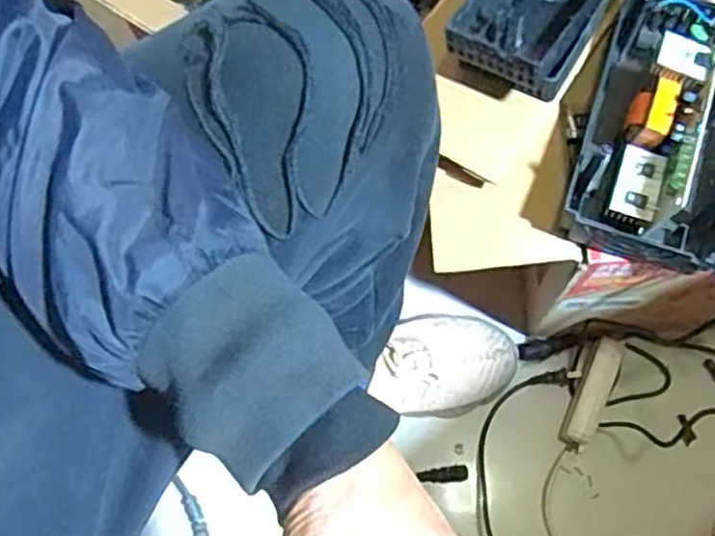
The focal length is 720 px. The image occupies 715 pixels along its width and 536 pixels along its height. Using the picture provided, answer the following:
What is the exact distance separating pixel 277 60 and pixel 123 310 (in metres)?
0.14

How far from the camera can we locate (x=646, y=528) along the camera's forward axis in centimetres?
73.4

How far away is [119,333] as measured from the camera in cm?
29.6

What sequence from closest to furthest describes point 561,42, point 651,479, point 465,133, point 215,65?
1. point 215,65
2. point 561,42
3. point 465,133
4. point 651,479

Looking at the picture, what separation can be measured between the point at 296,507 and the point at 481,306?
577 mm

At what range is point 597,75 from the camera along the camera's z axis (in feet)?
2.02

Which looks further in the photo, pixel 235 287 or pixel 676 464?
pixel 676 464

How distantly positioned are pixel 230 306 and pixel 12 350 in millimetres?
128

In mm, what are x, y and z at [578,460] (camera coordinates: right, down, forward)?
(244, 213, 765)

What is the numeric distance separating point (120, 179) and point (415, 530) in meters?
0.18

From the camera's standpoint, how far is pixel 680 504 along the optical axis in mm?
740

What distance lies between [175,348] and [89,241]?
51mm

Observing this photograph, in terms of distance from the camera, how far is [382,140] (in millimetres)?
377

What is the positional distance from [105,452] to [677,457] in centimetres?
64.1

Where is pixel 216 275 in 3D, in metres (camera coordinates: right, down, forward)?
(-0.056, 0.003, 0.303)

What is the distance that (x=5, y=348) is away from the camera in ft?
1.18

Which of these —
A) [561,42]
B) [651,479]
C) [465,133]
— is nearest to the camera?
[561,42]

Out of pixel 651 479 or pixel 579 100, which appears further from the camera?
pixel 651 479

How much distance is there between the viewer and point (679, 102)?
1.716 ft

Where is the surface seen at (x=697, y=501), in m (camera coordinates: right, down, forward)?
(0.370, 0.255, 0.737)

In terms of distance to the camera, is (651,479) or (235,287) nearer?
(235,287)

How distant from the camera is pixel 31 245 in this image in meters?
0.31

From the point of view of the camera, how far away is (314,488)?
0.28m
